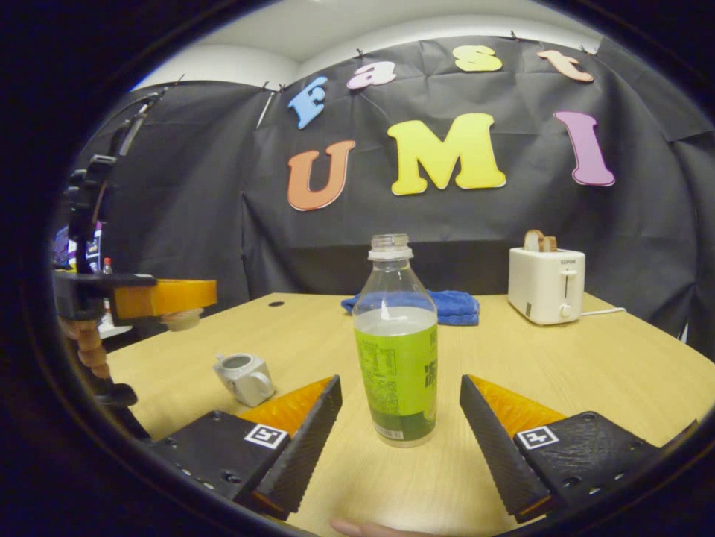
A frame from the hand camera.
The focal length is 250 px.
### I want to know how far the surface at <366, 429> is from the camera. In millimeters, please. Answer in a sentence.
The surface at <366, 429> has a depth from the camera of 190 mm.

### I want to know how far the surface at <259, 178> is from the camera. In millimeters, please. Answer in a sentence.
The surface at <259, 178> has a depth from the camera of 968 mm.

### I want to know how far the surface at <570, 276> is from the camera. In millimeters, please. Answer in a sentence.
The surface at <570, 276> has a depth from the camera of 303 mm.

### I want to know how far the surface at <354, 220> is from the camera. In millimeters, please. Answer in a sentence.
The surface at <354, 220> has a depth from the camera of 770 mm.

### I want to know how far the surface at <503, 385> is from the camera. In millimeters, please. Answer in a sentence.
The surface at <503, 385> has a depth from the camera of 214 mm.

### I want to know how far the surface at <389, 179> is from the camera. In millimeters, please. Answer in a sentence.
The surface at <389, 179> has a depth from the camera of 696 mm.

